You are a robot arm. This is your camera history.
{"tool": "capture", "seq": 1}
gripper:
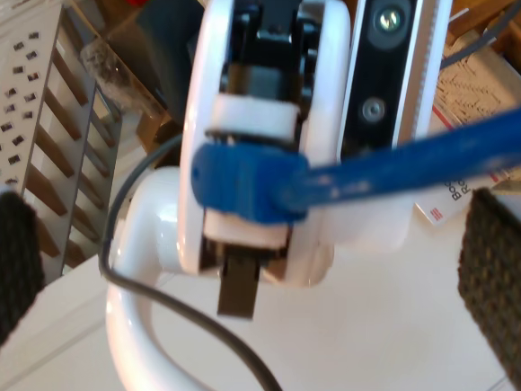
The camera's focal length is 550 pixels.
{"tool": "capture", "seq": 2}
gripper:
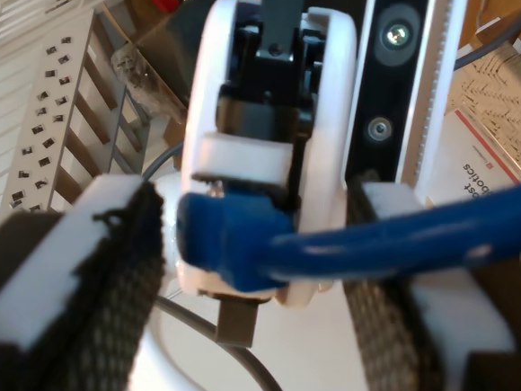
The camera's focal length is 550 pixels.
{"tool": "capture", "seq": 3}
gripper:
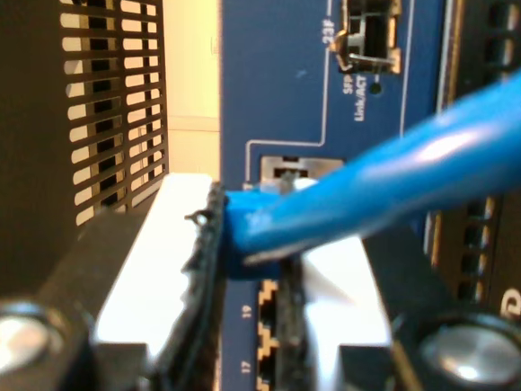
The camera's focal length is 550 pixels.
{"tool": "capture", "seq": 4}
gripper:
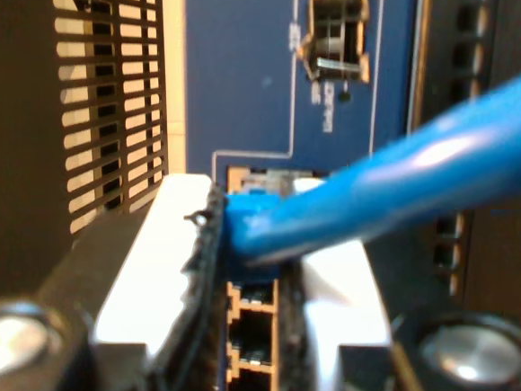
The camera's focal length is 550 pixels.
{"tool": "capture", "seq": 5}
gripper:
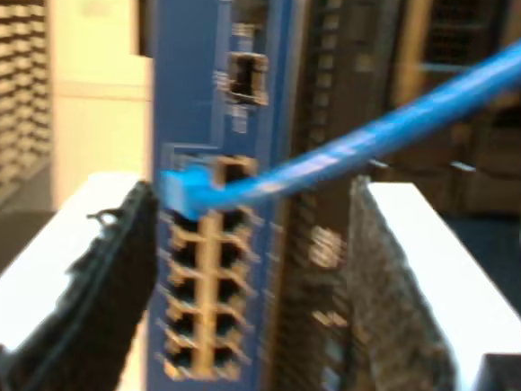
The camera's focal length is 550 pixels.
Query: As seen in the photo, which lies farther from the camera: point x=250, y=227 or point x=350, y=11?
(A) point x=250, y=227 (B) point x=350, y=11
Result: A
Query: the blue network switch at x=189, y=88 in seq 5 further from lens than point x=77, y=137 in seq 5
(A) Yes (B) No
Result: B
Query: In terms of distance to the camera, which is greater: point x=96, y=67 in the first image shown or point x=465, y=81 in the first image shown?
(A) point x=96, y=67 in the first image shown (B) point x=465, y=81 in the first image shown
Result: A
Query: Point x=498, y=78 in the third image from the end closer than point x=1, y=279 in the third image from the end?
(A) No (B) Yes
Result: B
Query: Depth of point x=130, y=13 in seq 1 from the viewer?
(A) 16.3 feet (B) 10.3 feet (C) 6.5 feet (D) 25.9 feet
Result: B
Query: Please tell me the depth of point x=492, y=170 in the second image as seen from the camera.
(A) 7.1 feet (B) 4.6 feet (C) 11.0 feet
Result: B
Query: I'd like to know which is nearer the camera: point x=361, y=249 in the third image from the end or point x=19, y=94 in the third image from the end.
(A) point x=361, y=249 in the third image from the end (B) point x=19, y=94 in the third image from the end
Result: A
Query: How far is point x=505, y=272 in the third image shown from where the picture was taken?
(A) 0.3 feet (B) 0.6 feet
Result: A
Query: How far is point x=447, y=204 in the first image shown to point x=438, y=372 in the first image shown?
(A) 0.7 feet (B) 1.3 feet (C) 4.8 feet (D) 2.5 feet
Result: B
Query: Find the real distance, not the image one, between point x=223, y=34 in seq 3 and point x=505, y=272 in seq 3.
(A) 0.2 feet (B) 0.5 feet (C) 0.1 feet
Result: A
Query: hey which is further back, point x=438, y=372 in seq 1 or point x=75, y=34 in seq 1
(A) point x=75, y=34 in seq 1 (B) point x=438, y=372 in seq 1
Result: A
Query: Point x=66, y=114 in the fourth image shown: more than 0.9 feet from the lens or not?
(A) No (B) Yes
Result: B
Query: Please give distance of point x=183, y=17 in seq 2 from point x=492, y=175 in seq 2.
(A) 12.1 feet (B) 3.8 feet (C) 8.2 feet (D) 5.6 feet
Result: B
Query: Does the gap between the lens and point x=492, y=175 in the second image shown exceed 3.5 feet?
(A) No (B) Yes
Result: B
